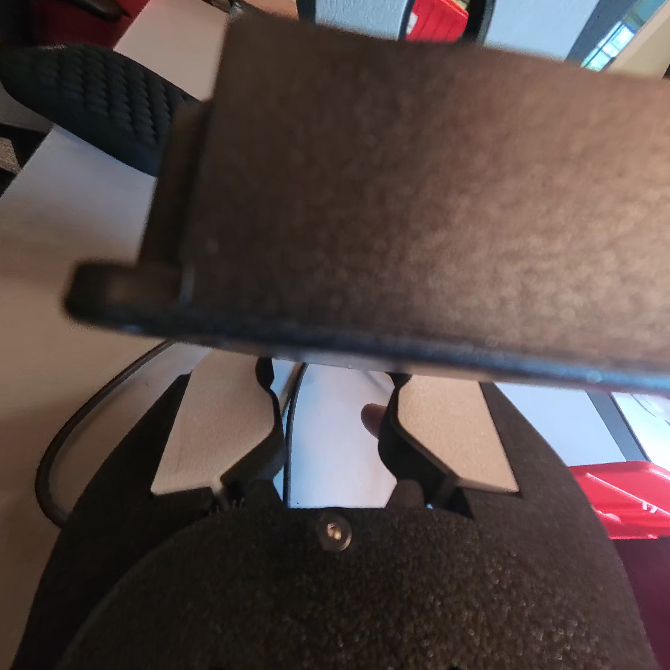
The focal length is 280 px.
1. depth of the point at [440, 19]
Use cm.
62.3 centimetres.
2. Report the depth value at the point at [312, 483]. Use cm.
17.3 centimetres.
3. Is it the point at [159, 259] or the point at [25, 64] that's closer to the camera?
The point at [159, 259].
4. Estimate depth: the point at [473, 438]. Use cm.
7.0 centimetres.
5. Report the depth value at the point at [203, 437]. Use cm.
7.1 centimetres.
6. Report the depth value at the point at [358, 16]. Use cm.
6.7 centimetres.
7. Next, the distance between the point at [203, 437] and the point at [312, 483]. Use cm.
12.3 centimetres.
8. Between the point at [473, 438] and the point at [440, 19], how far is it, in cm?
93.4 centimetres.
